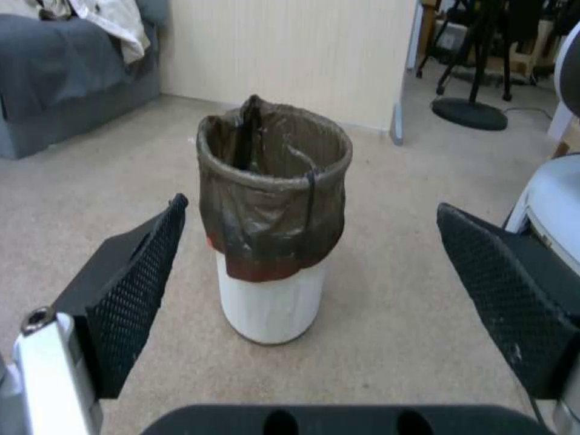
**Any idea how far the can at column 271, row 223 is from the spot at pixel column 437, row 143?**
46.8 in.

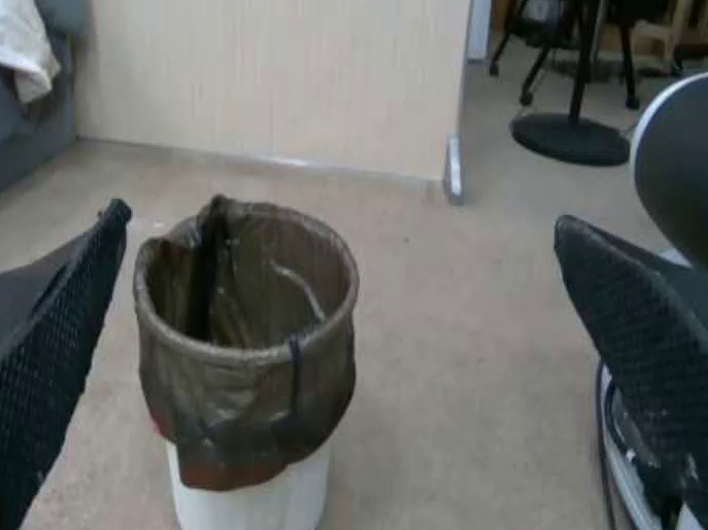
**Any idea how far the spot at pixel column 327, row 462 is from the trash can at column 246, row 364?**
7.6 in.

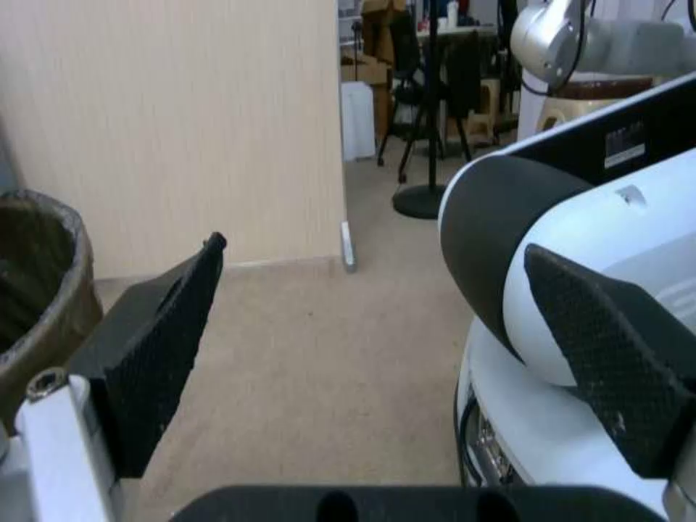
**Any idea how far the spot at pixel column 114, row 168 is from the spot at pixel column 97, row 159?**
2.2 in.

